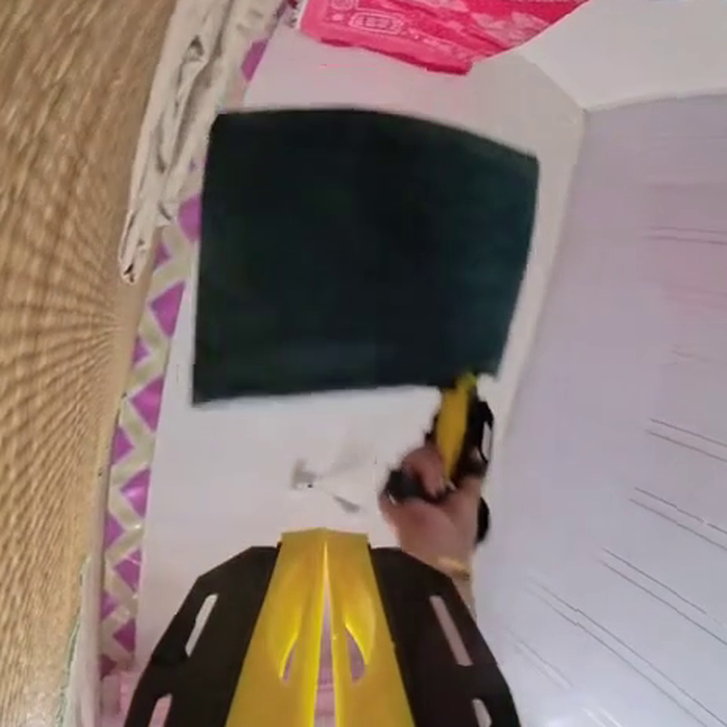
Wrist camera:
Prompt: How far is the point at 249,516 from where the picture was taken?
(a) 1.3 m (b) 2.1 m (c) 5.7 m (d) 3.5 m
Response: (b)

Prompt: Please compare the point at 327,485 and the point at 163,286 and say which is nearer to the camera.
(a) the point at 327,485 (b) the point at 163,286
Response: (b)

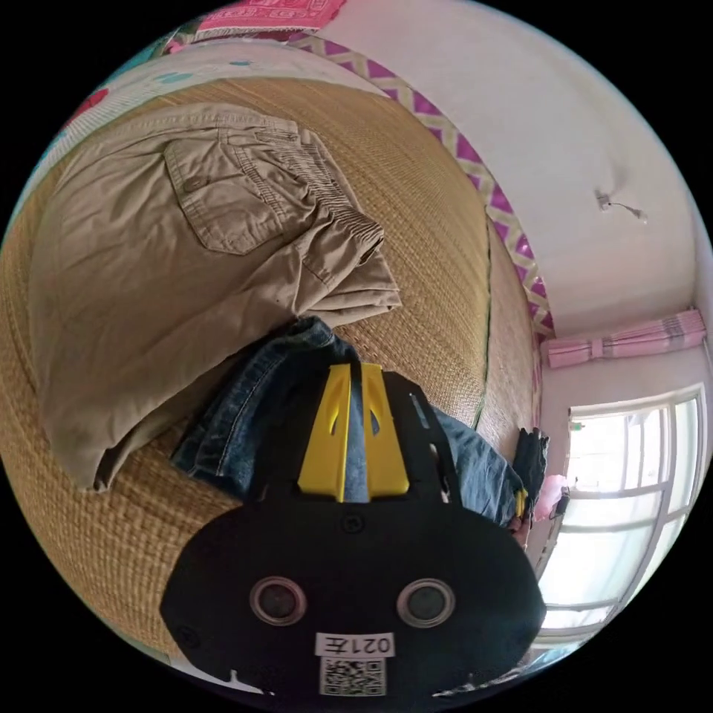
Prompt: How far is the point at 488,345 from where the picture was taken?
(a) 2.3 m (b) 0.3 m (c) 1.1 m (d) 0.6 m
Response: (d)

Prompt: Please compare the point at 236,333 and the point at 535,329 and say which is nearer to the camera.
(a) the point at 535,329 (b) the point at 236,333
Response: (b)

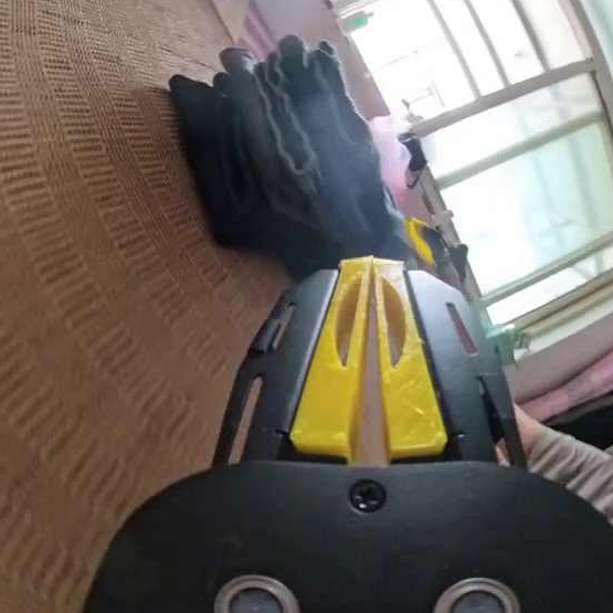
Prompt: How far is the point at 507,125 from where the picture was taken?
(a) 1.2 m (b) 0.6 m (c) 1.7 m (d) 0.8 m
Response: (a)

Prompt: Please compare the point at 453,54 and the point at 558,197 and say which is nearer to the camera.
(a) the point at 558,197 (b) the point at 453,54
Response: (b)

